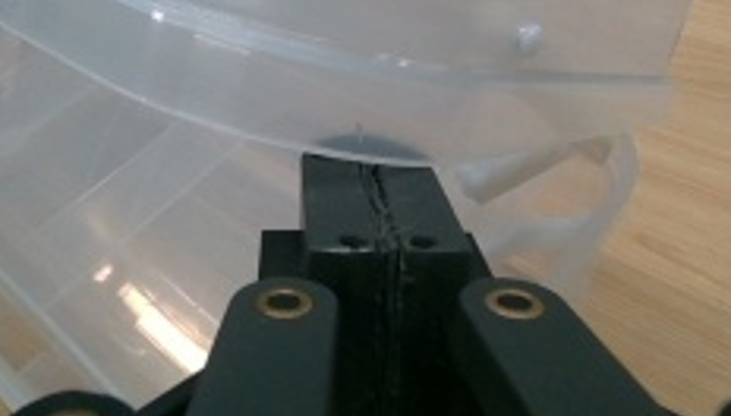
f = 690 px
Which is further into the scene, the spot at pixel (707, 80) or the spot at pixel (417, 165)?
Between the spot at pixel (707, 80) and the spot at pixel (417, 165), the more distant from the lens is the spot at pixel (707, 80).
Find the distance between the spot at pixel (565, 364) and the camera. No need to be exact.
The camera is separated from the spot at pixel (565, 364) by 3 inches.
I wonder if the spot at pixel (448, 297) is further away from the camera than the spot at pixel (710, 77).
no
